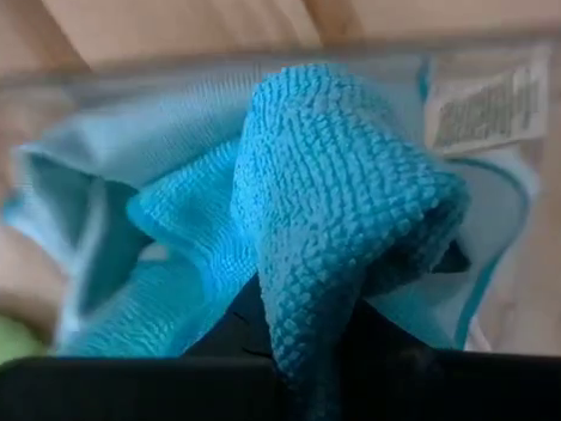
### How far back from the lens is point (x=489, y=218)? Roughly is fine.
0.18 metres.

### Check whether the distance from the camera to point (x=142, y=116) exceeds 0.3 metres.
No.

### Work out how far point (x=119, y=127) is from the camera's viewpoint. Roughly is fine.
0.16 metres.

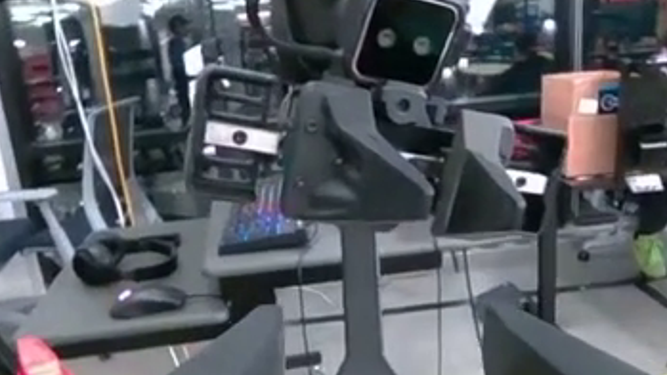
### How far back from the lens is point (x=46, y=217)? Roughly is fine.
2.83 metres.

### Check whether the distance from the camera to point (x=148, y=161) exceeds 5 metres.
No.

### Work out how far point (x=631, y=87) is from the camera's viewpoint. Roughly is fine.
2.11 metres.

